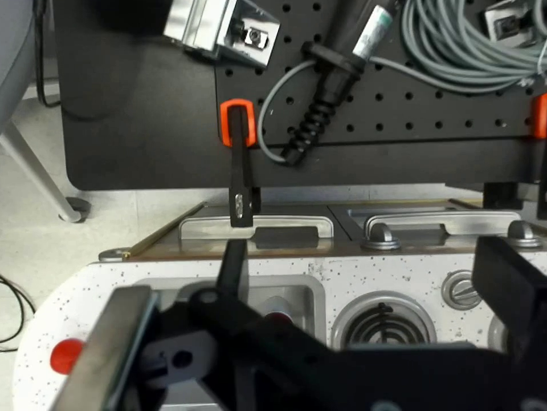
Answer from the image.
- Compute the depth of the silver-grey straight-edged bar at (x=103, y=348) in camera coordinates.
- Roughly 9.5 centimetres from the viewpoint.
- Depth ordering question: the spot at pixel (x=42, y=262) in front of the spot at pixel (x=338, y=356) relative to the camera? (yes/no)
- no
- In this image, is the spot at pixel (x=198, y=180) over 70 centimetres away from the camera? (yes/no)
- no
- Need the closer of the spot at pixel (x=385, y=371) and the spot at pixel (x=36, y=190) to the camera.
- It's the spot at pixel (x=385, y=371).
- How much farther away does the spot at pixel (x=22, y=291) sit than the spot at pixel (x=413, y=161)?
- About 79.8 centimetres further away.
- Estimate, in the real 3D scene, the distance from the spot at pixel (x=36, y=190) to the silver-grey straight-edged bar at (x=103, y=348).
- Just about 118.9 centimetres.
